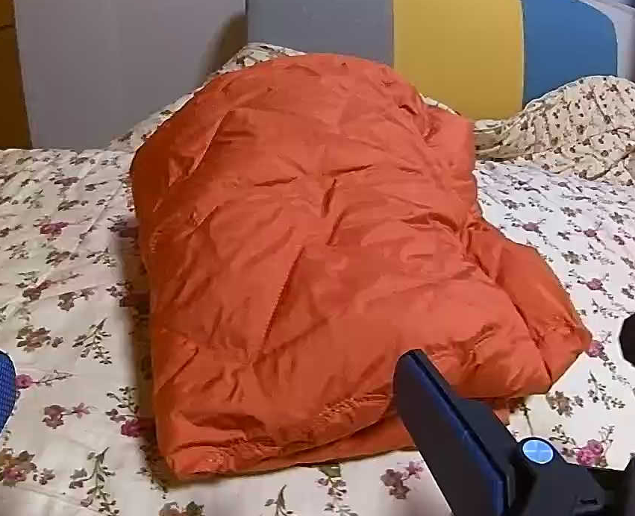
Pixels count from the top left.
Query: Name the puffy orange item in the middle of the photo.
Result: A folded puffer jacket
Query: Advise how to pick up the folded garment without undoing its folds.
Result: Support it from underneath on both sides and lift it slowly, keeping it level.
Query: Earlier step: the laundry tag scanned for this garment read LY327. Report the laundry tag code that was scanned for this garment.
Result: LY327
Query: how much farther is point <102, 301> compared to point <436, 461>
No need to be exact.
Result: 24 cm, approximately.
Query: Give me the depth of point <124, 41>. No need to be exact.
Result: It's roughly 137 cm from the lens.
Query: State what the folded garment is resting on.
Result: The folded garment is resting on a bed with a floral sheet.
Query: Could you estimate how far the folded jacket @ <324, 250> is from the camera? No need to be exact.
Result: Around 24 cm.
